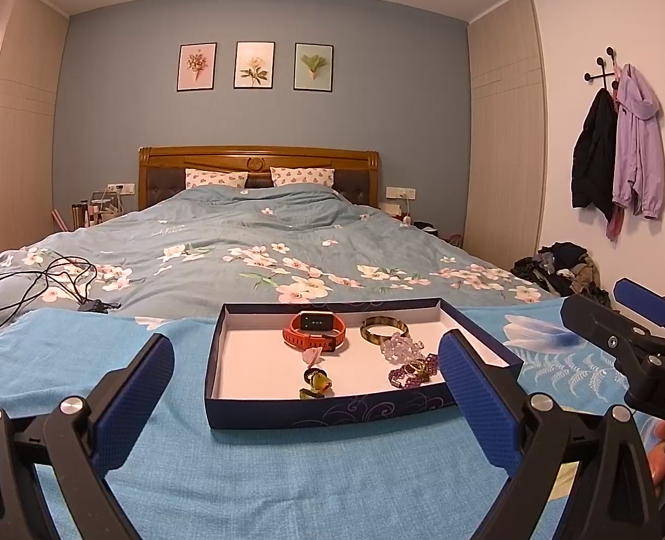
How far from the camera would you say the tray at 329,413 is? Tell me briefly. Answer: The tray at 329,413 appears at a camera distance of 24.3 centimeters.
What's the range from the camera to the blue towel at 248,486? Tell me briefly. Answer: Seen from the camera, the blue towel at 248,486 lies at a depth of 17.9 centimeters.
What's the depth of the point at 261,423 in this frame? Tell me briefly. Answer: From the viewpoint of this photo, the point at 261,423 is 23.3 centimeters away.
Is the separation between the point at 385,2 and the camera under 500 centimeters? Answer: yes
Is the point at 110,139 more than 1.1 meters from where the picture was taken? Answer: yes
